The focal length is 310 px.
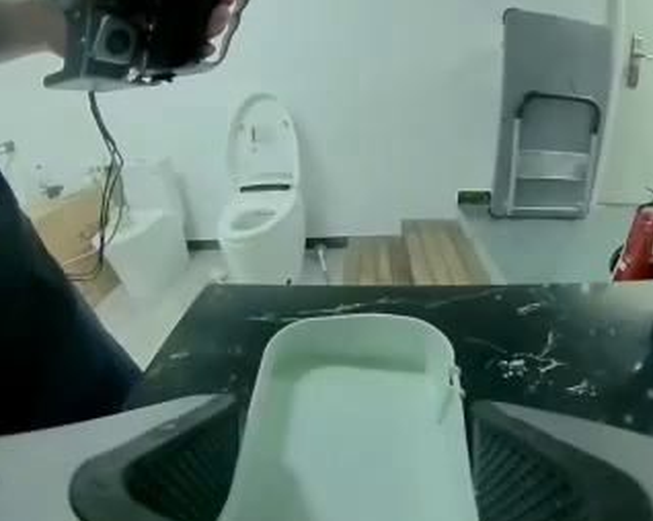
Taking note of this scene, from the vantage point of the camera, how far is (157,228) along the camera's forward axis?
1718 mm

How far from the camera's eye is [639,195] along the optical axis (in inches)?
61.58

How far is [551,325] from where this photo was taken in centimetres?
17.2

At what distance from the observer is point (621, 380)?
0.413ft

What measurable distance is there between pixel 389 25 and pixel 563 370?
5.773 ft

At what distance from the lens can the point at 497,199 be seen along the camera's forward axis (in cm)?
157.7

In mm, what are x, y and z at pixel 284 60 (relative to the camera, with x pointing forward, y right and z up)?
(1491, -244, 1073)

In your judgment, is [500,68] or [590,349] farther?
[500,68]

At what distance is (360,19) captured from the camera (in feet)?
4.402

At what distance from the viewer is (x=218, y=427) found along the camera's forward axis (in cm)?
7.9

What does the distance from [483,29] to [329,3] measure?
0.822 meters

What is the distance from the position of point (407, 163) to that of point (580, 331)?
1.669 metres

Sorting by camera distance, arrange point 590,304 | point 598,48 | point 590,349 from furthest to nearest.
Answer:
1. point 598,48
2. point 590,304
3. point 590,349

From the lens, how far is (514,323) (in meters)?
0.180

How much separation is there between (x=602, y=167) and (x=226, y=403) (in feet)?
7.480

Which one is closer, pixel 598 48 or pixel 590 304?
pixel 590 304

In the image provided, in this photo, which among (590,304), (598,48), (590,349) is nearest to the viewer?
(590,349)

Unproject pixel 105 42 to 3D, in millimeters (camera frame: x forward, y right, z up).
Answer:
(151, -144, 136)

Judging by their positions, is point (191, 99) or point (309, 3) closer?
point (309, 3)

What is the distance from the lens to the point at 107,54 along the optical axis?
0.517 ft

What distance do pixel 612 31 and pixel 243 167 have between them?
7.641 ft

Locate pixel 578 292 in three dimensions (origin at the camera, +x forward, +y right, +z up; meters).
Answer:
(0.192, 0.191, -0.026)

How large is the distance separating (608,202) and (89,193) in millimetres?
3407
